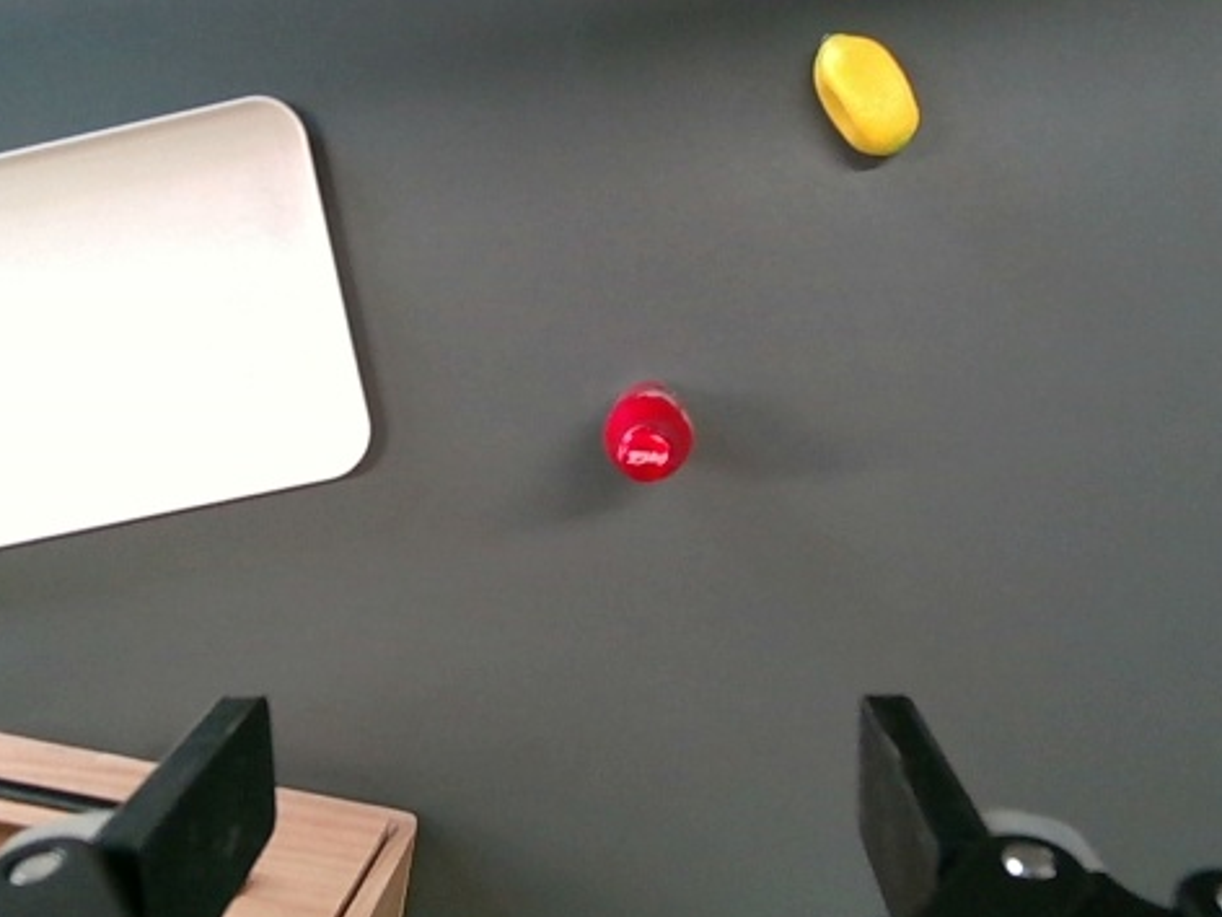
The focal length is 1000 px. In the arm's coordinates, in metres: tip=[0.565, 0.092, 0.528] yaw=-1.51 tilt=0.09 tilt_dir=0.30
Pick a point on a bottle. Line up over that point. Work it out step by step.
Bottle: pixel (653, 433)
Going straight down, the gripper lands at: (618, 442)
Error right in the image ≈ 0.019 m
Error up in the image ≈ 0.004 m
Image right, in the arm's axes = (cos(yaw), sin(yaw)) = (cos(-1.51), sin(-1.51)) = (0.061, -0.998)
Image up, in the arm's axes = (-sin(yaw), cos(yaw)) = (0.998, 0.061)
Move = error right * image right + error up * image up = 0.019 * (0.061, -0.998) + 0.004 * (0.998, 0.061) = (0.005, -0.019) m
New position = tip + move = (0.565, 0.092) + (0.005, -0.019) = (0.570, 0.073) m
Distance to move = sqrt(0.005^2 + (-0.019)^2) = 0.01965 m
Lined up to begin with (within 0.02 m)? 0.01965 < 0.02, so yes
